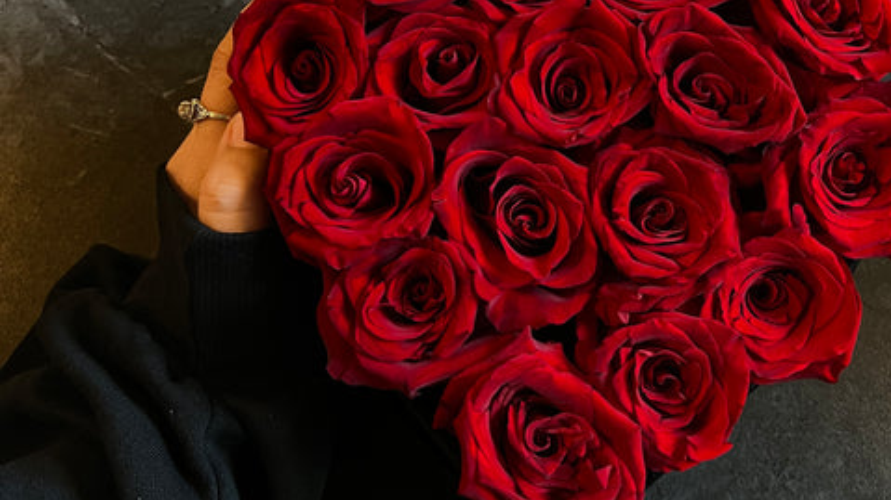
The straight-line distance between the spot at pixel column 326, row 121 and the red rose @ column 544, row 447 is 12.9 cm.
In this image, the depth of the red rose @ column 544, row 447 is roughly 59.9 cm.
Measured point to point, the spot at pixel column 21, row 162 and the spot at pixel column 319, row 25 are 23.8 cm apart.
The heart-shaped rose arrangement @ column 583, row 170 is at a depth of 62.7 cm.
